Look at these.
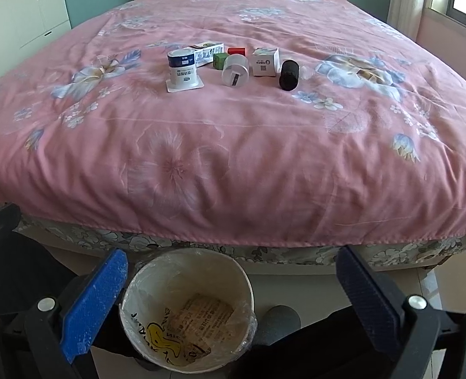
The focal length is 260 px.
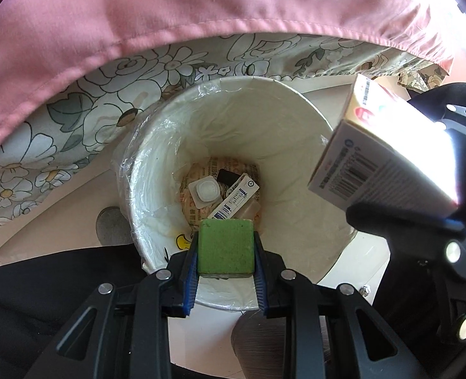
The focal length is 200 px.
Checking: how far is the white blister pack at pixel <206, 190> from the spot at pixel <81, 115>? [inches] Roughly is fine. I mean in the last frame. about 12 inches
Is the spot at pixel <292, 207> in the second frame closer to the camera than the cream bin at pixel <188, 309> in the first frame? yes
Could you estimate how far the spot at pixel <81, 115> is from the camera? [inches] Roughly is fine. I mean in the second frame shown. about 4 inches
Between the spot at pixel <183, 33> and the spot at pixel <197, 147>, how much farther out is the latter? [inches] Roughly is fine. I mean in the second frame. about 10 inches
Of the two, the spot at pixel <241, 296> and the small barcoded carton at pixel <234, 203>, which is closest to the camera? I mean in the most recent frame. the spot at pixel <241, 296>
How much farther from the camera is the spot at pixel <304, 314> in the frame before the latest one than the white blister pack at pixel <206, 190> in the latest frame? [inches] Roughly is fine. 11 inches
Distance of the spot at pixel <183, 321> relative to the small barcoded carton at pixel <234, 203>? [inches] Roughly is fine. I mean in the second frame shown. about 14 inches
